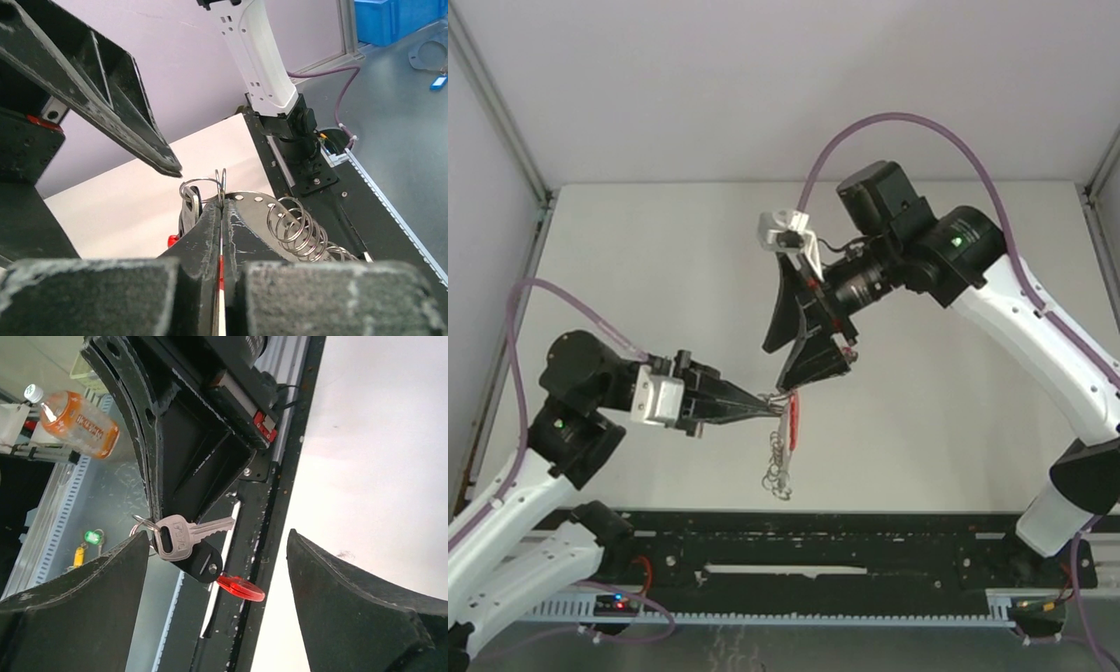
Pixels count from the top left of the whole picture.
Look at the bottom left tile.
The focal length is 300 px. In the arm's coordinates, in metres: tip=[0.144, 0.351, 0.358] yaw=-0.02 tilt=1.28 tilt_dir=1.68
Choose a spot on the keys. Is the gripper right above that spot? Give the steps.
Keys: at (181, 534)
Spot straight below the gripper: (308, 590)
Error right in the image: about -0.027 m
Error up in the image: about 0.008 m
Image right, in the arm's axes = (cos(yaw), sin(yaw)) = (cos(-0.02), sin(-0.02)) = (1.000, -0.020)
Image up, in the arm's axes = (-sin(yaw), cos(yaw)) = (0.020, 1.000)
Move = error right * image right + error up * image up = -0.027 * (1.000, -0.020) + 0.008 * (0.020, 1.000) = (-0.027, 0.009) m
New position = tip + move = (0.144, 0.351) + (-0.027, 0.009) = (0.117, 0.360) m
Length of the move = sqrt((-0.027)^2 + 0.009^2) = 0.028 m
Lined up (within 0.02 m)? 0.028 >= 0.02, so no
